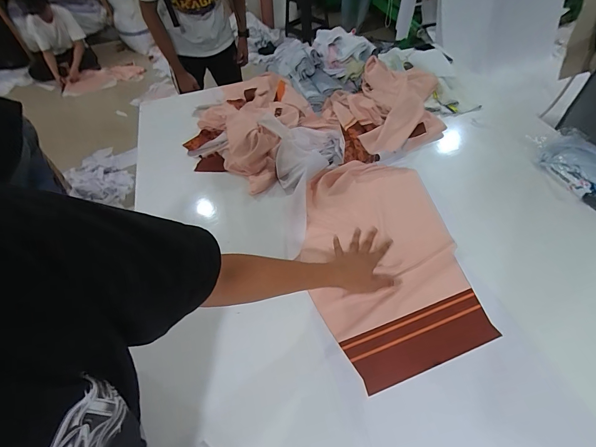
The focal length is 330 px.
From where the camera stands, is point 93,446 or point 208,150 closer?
point 93,446

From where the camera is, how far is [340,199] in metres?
0.834

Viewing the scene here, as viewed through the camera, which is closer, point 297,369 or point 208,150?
point 297,369

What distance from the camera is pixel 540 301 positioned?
2.242 feet

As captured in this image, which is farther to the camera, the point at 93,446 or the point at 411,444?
the point at 411,444

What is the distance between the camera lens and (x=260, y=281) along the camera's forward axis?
500mm

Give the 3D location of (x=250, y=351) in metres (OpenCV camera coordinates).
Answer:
(-0.090, 0.242, 0.629)

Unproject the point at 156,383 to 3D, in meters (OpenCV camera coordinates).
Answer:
(-0.260, 0.291, 0.609)

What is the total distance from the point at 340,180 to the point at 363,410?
0.523 metres

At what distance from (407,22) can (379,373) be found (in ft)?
8.412

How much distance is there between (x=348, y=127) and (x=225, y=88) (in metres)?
0.550

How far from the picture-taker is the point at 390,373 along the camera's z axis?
58.4 cm

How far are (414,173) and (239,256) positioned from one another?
54.8 centimetres

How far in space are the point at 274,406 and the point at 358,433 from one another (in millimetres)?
145

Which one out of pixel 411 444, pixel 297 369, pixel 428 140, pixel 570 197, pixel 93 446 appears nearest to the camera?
pixel 93 446

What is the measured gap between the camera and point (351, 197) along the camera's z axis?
32.79 inches

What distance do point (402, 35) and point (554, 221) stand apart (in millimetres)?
2103

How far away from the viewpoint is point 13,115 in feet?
3.675

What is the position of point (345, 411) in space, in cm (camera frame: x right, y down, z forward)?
(7.9, 31.3, 55.6)

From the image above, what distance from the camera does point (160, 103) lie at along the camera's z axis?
122.3cm

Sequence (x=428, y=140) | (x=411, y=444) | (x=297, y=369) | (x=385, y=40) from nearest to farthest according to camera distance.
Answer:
(x=411, y=444) → (x=297, y=369) → (x=428, y=140) → (x=385, y=40)

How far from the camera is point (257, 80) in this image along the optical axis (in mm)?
1114

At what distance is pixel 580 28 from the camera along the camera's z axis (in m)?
0.706
